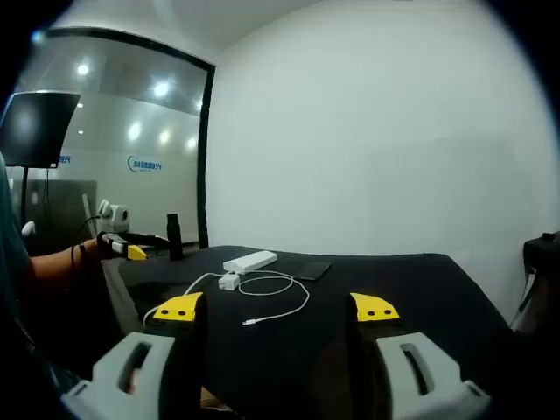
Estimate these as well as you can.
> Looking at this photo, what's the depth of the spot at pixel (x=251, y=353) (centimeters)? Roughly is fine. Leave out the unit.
20
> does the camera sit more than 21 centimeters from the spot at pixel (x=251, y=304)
Yes.
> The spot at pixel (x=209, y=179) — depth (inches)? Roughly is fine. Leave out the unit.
50
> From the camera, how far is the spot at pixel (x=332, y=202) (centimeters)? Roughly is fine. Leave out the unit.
77
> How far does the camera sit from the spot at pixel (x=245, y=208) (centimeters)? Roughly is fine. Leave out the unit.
106
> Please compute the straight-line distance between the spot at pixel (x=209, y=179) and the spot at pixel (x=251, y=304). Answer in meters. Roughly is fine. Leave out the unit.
1.09
